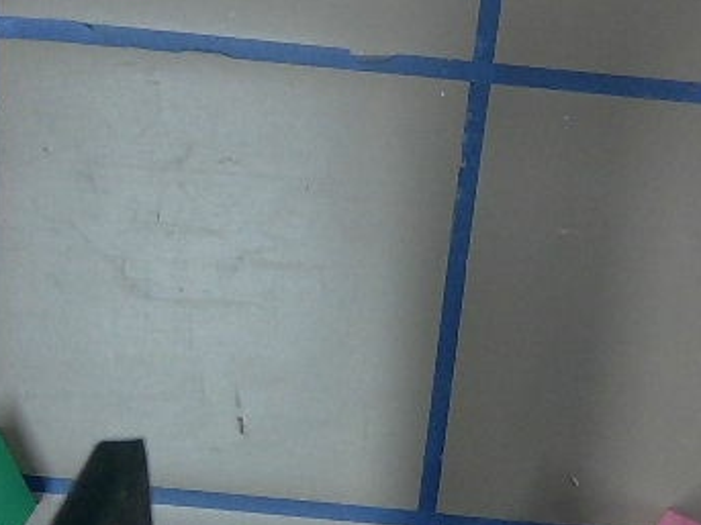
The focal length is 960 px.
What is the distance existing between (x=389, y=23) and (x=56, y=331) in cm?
22.9

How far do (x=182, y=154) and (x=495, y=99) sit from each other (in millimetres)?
154

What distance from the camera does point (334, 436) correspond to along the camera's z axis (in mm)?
502

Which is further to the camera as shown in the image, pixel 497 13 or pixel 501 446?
pixel 501 446

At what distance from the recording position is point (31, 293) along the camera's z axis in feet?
1.598

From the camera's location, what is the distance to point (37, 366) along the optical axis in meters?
0.497

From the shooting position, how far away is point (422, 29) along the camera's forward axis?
0.448 m

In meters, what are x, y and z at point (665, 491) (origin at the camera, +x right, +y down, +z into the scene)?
(0.165, 0.120, 0.505)

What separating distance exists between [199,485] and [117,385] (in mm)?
69

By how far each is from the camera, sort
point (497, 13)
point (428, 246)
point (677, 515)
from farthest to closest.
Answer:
point (677, 515)
point (428, 246)
point (497, 13)

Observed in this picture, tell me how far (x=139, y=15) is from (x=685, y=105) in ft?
0.865

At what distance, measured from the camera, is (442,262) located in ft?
1.564

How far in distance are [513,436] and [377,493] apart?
0.257ft

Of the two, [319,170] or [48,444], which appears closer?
[319,170]

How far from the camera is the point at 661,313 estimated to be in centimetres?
48.0

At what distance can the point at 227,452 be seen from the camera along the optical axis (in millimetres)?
506

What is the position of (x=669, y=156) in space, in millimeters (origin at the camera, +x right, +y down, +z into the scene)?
(155, -52, 460)

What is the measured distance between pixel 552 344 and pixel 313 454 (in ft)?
0.449

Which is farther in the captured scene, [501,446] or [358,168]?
[501,446]

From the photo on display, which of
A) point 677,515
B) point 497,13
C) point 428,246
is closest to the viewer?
point 497,13

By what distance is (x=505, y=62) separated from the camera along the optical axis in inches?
17.74

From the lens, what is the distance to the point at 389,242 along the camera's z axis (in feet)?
1.558

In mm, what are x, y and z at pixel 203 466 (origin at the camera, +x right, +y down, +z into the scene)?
(-77, 107, 509)
